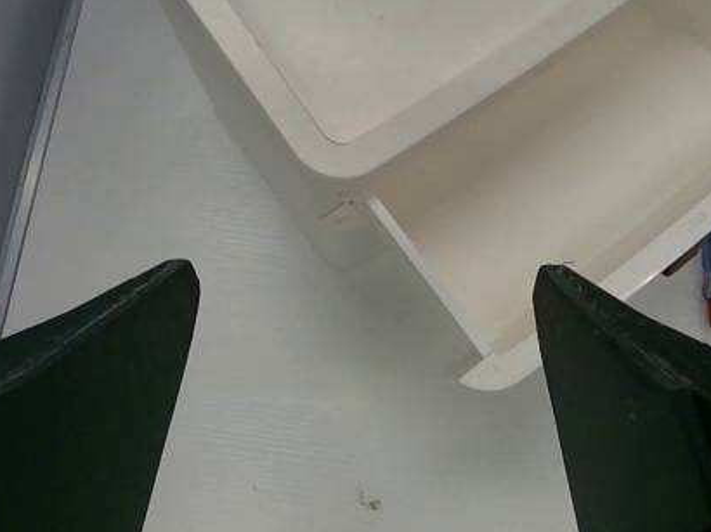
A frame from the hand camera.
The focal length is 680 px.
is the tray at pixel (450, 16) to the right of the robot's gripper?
Yes.
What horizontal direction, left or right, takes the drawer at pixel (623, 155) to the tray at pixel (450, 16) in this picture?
Left.
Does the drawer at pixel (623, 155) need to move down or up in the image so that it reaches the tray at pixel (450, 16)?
Up.
